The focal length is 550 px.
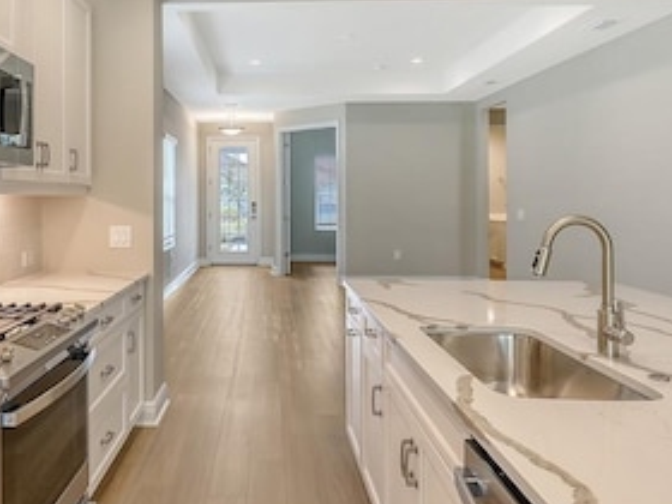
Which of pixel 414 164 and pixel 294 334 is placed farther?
pixel 414 164

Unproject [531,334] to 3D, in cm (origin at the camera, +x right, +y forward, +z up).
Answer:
(57, 187, -24)

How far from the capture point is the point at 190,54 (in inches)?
191

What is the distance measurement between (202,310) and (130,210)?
3.15 meters

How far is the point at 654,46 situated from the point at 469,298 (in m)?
3.23

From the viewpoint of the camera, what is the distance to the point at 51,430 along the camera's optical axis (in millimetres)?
1555

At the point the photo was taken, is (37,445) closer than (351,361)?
Yes

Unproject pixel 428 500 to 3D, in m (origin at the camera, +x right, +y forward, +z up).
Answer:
(0.20, 1.52, -0.61)

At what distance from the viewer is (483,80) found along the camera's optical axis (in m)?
6.12

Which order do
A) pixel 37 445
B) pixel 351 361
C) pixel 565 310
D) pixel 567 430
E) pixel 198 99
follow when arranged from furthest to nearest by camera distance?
pixel 198 99 → pixel 351 361 → pixel 565 310 → pixel 37 445 → pixel 567 430

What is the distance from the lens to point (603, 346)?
5.47 ft

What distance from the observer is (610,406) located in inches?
48.7

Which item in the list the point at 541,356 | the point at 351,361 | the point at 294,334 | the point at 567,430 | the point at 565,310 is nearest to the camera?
the point at 567,430

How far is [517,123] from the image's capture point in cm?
631

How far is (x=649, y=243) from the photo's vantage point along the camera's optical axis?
181 inches

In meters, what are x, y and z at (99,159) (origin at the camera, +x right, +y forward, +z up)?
(-1.35, 2.86, 0.52)

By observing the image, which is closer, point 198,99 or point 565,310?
point 565,310

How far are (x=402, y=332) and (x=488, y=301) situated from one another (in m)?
0.66

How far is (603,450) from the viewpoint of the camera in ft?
3.41

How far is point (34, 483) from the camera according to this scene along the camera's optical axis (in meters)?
1.46

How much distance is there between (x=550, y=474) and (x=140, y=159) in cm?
255

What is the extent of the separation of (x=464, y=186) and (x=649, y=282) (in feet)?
11.0

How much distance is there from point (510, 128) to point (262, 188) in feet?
13.8
